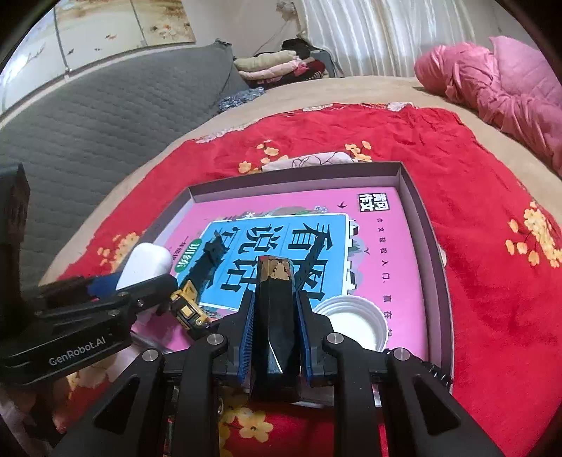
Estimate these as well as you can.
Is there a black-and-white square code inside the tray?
Yes, there is a black-and-white square code inside the tray.

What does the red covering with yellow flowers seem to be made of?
It seems to be made of fabric.

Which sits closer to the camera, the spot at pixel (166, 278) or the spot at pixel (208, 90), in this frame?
The spot at pixel (166, 278).

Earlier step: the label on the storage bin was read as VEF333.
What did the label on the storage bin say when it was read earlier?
The label on the storage bin said VEF333.

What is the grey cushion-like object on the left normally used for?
It looks like a pillow or cushion, which is normally used for resting against.

